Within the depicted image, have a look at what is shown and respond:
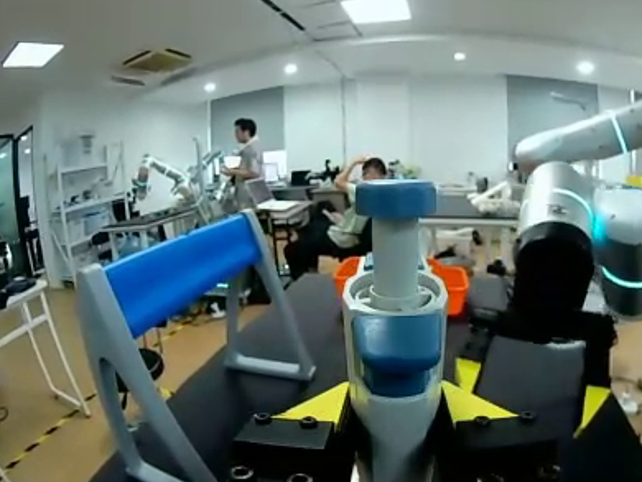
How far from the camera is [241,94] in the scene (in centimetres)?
601.7

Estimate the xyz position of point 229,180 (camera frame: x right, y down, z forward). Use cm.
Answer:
(-94.2, -61.3, 344.6)

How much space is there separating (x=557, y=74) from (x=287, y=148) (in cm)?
467.4

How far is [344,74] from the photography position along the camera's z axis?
5171 mm

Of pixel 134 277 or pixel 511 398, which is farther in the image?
pixel 511 398

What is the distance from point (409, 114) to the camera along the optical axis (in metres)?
5.158

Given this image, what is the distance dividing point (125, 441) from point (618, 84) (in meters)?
6.630

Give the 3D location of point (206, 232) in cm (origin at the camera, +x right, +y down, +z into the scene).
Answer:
(-13.8, -1.0, 40.4)

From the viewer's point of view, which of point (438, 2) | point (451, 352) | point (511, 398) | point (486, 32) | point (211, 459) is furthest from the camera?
point (486, 32)

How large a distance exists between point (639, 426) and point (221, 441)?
1.660 m

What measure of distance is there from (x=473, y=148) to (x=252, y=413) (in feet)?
17.757

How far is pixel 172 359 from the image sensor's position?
2065 millimetres

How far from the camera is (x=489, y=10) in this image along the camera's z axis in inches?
102.03

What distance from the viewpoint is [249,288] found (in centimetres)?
289.3

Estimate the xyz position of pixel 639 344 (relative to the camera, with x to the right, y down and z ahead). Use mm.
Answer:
(1962, 658, 1441)

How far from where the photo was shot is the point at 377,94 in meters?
5.139

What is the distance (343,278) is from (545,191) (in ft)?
1.524

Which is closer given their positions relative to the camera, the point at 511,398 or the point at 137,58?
the point at 511,398

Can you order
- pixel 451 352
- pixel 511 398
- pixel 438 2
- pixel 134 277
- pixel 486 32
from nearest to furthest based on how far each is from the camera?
1. pixel 134 277
2. pixel 511 398
3. pixel 451 352
4. pixel 438 2
5. pixel 486 32

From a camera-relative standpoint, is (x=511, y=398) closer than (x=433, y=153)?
Yes

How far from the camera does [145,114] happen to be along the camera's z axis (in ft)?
16.272

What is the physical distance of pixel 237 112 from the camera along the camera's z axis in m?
6.113

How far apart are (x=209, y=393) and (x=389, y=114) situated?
5298 mm
